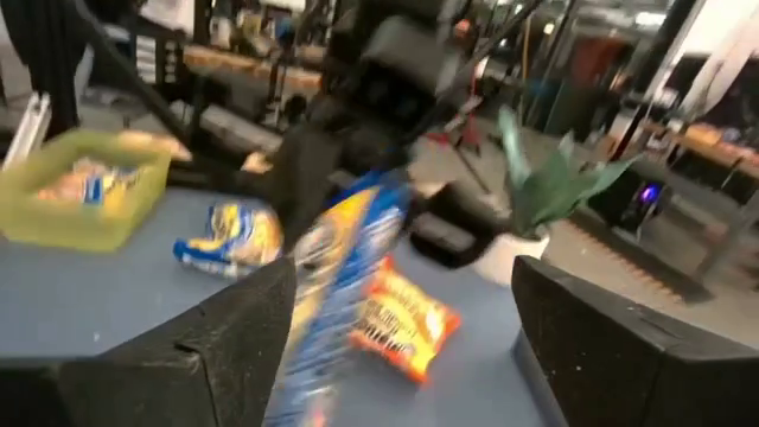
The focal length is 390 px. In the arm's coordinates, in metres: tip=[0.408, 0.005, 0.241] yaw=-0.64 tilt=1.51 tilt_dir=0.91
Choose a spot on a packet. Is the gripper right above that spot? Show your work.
Packet: pixel (345, 267)
Where the gripper would land: below the picture
Offset right in the picture ≈ -0.019 m
Offset up in the picture ≈ 0.013 m
Picture right, in the arm's axes = (cos(yaw), sin(yaw)) = (cos(-0.64), sin(-0.64)) = (0.802, -0.597)
Picture up, in the arm's axes = (-sin(yaw), cos(yaw)) = (0.597, 0.802)
Move = offset right × picture right + offset up × picture up = -0.019 × (0.802, -0.597) + 0.013 × (0.597, 0.802) = (-0.007, 0.022) m
Goal = tip + move = (0.408, 0.005) + (-0.007, 0.022) = (0.401, 0.027) m
Distance to move = √((-0.007)² + 0.022²) = 0.023 m
Lined up (within 0.02 m)? 0.023 ≥ 0.02, so no
